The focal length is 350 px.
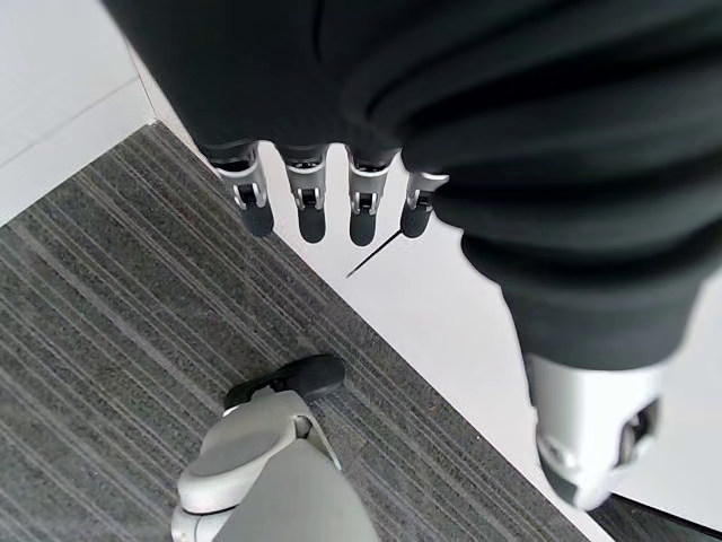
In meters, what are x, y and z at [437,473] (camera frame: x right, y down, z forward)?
(0.112, 0.304, 0.591)

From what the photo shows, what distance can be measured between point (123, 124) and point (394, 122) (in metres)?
0.65

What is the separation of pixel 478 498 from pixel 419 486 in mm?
108

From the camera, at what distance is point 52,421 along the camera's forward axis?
0.50 meters

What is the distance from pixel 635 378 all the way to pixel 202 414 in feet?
1.93

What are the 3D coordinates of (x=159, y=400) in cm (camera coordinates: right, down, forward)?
(-31.5, 16.4, 53.2)

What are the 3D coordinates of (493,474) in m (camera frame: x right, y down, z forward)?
(0.212, 0.315, 0.610)

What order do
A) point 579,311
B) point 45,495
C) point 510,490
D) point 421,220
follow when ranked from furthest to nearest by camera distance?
1. point 510,490
2. point 45,495
3. point 421,220
4. point 579,311

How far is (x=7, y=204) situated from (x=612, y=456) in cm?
70.7

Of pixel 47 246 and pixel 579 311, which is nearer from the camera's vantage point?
pixel 579 311

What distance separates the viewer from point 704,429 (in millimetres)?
272

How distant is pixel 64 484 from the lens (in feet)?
1.61

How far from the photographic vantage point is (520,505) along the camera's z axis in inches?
24.12

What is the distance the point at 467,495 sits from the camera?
597 mm

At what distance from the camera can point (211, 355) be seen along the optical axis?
0.56 m

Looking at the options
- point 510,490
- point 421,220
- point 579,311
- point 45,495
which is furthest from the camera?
point 510,490

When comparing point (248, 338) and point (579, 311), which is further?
point (248, 338)

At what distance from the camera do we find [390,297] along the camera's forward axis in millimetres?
553

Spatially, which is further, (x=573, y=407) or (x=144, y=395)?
(x=144, y=395)

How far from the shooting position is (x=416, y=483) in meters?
0.58

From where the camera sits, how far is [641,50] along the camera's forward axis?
41 millimetres

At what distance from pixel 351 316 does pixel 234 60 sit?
0.55 metres

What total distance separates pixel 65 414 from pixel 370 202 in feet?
1.95
